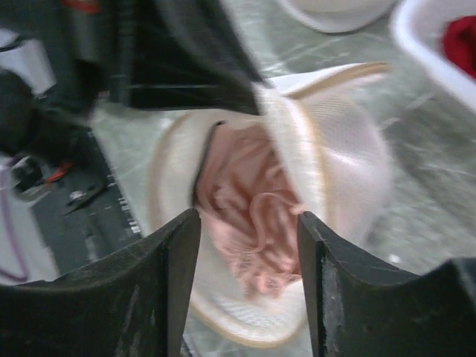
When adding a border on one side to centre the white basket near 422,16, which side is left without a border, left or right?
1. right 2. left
2. left

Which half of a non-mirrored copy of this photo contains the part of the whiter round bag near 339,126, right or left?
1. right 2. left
1. right

